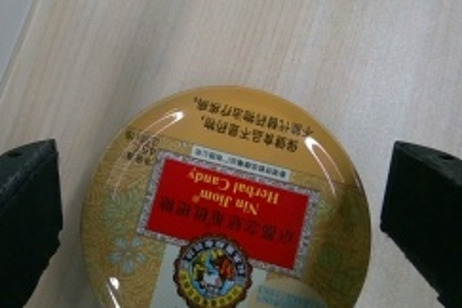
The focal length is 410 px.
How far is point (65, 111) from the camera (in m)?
0.131
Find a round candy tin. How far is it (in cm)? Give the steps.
Position in the image: (227, 225)
Edge pixels: (82, 225), (369, 225)
Apparent size = 369 - 82 = 287 px
Actual size ≈ 7.0 cm
Distance from the camera = focal length * actual size / apparent size = 410 * 7.0 / 287 = 10.0 cm
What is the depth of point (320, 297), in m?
0.098
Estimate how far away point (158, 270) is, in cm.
9.9
